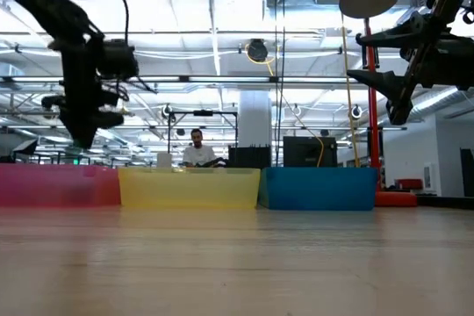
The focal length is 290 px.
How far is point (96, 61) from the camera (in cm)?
56.6
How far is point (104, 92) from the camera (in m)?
0.59
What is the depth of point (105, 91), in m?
0.59
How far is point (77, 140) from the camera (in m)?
0.60
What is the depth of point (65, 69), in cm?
52.2
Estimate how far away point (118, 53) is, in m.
0.56
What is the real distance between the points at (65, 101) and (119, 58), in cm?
13.4
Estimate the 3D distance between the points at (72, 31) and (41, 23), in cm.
6.5
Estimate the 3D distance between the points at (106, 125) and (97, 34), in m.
0.17
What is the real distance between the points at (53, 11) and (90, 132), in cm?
22.4
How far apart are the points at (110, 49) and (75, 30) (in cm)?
6.3
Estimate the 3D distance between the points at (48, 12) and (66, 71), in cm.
9.7
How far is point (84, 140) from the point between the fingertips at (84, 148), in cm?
3.8
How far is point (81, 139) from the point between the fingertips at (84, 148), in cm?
3.8
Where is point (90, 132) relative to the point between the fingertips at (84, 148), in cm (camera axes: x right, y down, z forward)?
2.5, -3.2, -2.4
